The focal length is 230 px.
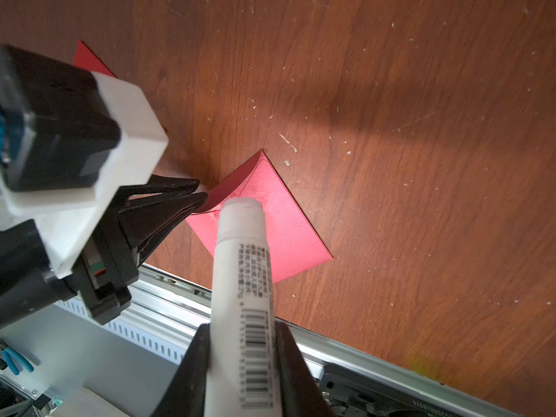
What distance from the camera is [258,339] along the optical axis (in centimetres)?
7.8

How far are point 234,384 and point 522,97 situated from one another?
0.201m

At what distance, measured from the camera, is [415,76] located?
0.155m

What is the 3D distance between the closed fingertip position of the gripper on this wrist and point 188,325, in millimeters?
237

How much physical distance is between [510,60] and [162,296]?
35.6cm

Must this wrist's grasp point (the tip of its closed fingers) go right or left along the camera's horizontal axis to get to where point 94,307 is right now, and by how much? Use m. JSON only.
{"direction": "left", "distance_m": 0.094}

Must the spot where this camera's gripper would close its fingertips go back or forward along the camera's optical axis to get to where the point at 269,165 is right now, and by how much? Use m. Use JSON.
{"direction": "forward", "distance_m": 0.097}

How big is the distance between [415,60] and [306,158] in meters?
0.083

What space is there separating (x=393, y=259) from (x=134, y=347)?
372 millimetres

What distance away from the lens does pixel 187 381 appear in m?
0.059

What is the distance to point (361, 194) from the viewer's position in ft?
0.616

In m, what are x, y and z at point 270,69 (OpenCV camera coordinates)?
(-0.006, -0.092, 0.166)

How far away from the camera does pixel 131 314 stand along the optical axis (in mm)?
302

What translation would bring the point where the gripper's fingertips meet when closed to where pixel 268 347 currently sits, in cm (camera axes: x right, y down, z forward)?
(0.9, -0.6, -1.6)

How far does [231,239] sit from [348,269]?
0.147 meters

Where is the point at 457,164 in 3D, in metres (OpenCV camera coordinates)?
(0.114, -0.027, 0.169)

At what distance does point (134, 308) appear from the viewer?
30.1cm

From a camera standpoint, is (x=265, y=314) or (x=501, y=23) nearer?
(x=265, y=314)

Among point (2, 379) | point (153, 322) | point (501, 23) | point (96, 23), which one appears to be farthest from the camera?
point (2, 379)

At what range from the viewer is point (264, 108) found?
17.7 centimetres

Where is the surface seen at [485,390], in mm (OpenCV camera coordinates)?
(175, 145, 231)

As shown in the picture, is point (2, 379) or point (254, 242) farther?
point (2, 379)

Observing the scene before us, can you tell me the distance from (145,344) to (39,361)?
1.179 feet

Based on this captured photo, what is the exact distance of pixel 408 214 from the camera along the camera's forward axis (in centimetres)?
18.7

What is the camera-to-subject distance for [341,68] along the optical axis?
159mm

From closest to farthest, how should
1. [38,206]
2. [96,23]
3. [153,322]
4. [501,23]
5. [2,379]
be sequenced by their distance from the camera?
1. [38,206]
2. [501,23]
3. [96,23]
4. [153,322]
5. [2,379]

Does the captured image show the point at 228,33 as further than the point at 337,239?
No
